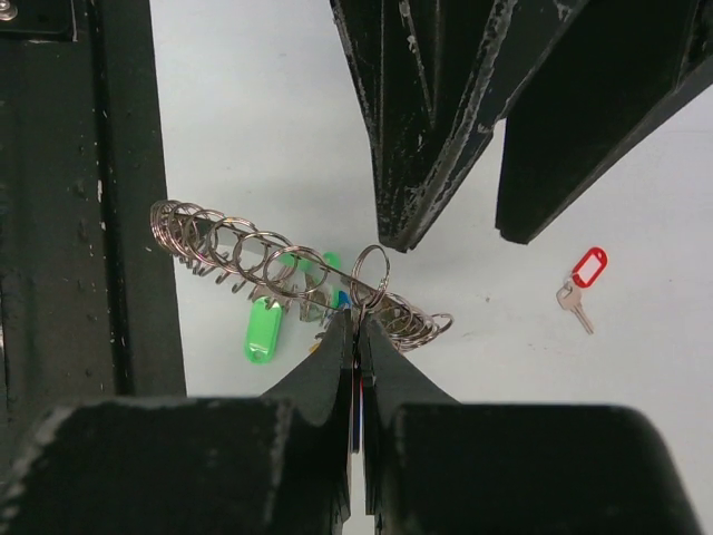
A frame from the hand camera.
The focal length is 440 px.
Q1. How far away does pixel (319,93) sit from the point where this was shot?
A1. 35.4cm

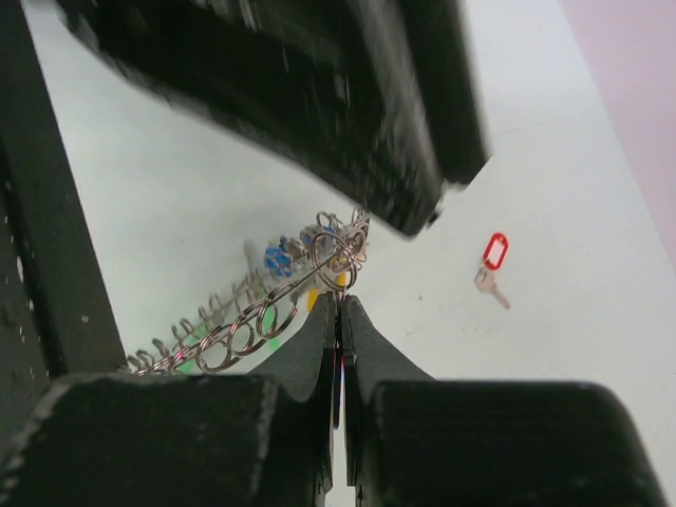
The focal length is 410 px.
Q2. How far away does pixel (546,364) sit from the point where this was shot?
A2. 44.2cm

